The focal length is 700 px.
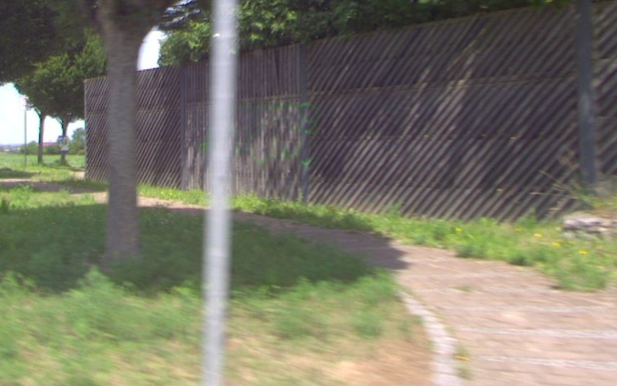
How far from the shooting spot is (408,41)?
11483mm

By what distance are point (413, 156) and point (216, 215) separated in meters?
3.31

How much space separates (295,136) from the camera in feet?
43.6

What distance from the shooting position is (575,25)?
9712mm

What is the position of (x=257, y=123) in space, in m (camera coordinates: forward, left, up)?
(14.10, 1.05, 1.34)

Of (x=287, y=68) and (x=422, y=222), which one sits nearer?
(x=422, y=222)

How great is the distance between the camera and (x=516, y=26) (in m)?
10.3

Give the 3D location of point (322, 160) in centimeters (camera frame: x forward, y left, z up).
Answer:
(1289, -22, 56)

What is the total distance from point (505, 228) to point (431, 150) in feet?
5.98

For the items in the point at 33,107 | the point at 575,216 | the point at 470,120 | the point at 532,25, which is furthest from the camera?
the point at 33,107

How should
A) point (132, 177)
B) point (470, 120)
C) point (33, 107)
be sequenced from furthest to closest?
point (33, 107) → point (470, 120) → point (132, 177)

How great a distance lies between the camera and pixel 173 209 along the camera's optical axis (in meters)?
12.4

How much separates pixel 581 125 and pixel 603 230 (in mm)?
1616

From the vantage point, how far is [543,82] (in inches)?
397

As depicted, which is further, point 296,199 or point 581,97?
point 296,199

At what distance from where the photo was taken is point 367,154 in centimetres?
1218

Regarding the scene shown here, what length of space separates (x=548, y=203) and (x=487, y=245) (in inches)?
79.6

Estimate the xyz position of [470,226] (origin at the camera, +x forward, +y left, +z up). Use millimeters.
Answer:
(10677, -2271, -439)

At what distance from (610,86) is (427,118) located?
104 inches

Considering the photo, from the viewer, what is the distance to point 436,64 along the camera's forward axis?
36.7 ft

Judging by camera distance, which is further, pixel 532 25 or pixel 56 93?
pixel 56 93

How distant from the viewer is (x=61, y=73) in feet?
93.5

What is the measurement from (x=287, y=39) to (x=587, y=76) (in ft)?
18.1
